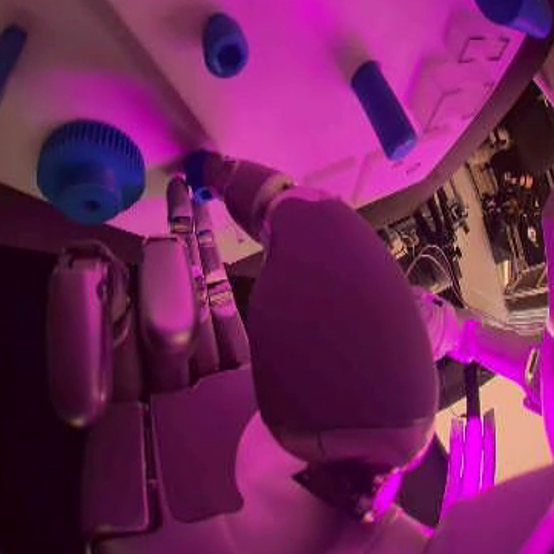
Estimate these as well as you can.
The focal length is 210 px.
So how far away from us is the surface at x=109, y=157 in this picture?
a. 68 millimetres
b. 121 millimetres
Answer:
a. 68 millimetres
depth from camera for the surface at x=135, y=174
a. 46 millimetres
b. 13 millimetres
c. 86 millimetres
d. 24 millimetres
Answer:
c. 86 millimetres
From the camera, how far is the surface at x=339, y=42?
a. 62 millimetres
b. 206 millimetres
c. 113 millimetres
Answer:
a. 62 millimetres
